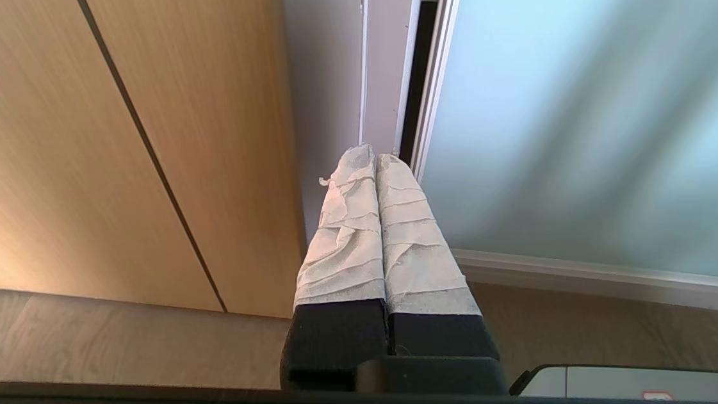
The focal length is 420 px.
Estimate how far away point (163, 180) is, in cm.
50.1
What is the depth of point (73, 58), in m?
0.381
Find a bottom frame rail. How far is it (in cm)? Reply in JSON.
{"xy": [592, 273], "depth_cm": 78.6}
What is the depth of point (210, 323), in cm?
76.7
